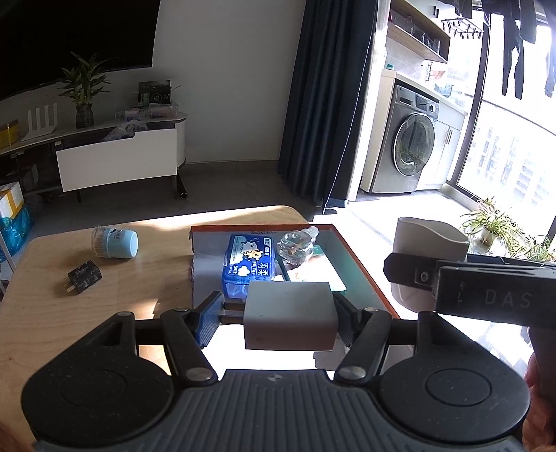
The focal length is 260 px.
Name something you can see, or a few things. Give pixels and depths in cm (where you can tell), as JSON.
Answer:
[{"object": "TV stand", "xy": [118, 163], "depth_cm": 94.2}, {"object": "washing machine", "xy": [414, 143], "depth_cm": 157.7}, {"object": "green card", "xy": [330, 275]}, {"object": "light-blue cup", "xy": [115, 243], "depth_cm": 31.7}, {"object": "wooden table", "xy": [139, 285], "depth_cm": 30.7}, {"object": "black plug", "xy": [83, 276], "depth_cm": 27.1}]

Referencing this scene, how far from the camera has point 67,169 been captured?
32.55 inches

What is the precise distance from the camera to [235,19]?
1.073m

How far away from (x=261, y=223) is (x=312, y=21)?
137.9 centimetres

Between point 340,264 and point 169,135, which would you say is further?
point 169,135

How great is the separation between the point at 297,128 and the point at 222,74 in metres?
0.549

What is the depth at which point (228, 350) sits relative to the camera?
25.1 cm

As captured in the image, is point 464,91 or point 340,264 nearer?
point 340,264

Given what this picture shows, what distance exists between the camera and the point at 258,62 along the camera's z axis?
4.210 ft

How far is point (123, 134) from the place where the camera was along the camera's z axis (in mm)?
915

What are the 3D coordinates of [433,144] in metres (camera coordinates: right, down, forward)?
(1.193, -0.715, 1.630)

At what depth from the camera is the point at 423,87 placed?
1365mm

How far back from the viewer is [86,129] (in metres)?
0.899

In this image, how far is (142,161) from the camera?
0.994m

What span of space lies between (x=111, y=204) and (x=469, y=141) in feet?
9.585

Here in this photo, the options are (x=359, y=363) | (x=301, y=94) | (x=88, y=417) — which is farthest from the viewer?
(x=301, y=94)

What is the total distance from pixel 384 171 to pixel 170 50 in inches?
60.22

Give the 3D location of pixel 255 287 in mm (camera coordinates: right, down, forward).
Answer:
(-11, 26, 136)
